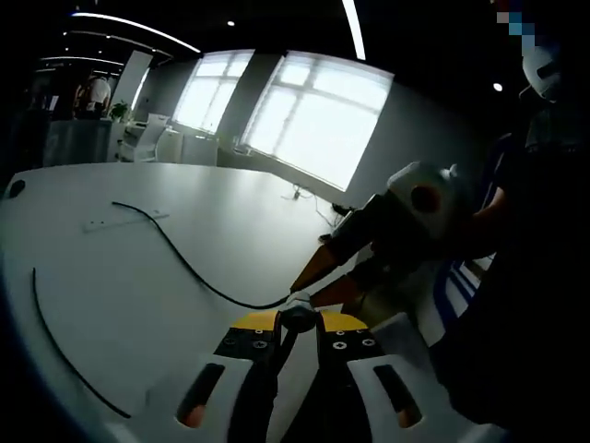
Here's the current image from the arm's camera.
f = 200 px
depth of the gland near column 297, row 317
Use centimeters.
around 10.0 cm
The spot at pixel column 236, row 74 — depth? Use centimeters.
around 279.5 cm
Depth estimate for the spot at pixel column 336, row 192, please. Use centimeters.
around 241.6 cm
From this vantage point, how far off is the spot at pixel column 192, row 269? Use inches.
around 15.0 in
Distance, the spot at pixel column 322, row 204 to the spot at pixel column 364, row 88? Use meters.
around 1.844 m
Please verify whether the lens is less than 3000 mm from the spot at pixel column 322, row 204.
yes
